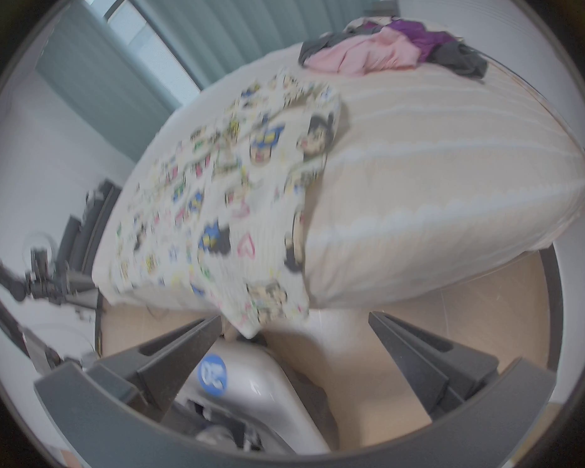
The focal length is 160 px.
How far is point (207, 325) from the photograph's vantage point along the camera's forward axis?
0.073m

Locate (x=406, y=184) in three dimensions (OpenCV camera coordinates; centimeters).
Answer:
(10.3, -4.5, 12.5)

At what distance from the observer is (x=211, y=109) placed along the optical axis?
45.6cm

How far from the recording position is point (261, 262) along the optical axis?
0.141m

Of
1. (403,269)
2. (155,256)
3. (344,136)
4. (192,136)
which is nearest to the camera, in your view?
(403,269)

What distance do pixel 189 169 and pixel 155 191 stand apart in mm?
142

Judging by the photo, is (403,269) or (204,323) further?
(403,269)

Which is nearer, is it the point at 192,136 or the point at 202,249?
the point at 202,249

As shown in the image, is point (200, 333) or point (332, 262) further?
point (332, 262)

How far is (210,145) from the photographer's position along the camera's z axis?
27.0 cm

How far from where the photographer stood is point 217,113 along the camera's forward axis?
1.195 ft

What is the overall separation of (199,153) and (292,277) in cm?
30.1

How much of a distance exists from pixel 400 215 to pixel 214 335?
159 millimetres

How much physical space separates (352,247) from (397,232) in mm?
38

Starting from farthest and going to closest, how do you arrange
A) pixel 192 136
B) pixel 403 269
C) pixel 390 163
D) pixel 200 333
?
1. pixel 192 136
2. pixel 390 163
3. pixel 403 269
4. pixel 200 333

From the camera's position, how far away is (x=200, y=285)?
0.158 metres

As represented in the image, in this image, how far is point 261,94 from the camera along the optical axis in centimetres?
29.4

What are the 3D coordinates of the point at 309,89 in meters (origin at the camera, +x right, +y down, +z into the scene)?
(0.031, -0.258, 0.230)

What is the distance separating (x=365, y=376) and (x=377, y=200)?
0.497 meters

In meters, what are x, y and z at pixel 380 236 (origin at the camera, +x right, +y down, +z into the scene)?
(0.070, 0.002, 0.119)

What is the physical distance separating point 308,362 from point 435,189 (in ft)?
1.809

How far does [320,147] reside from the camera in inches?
6.69

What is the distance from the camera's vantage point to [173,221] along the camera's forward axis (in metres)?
0.227
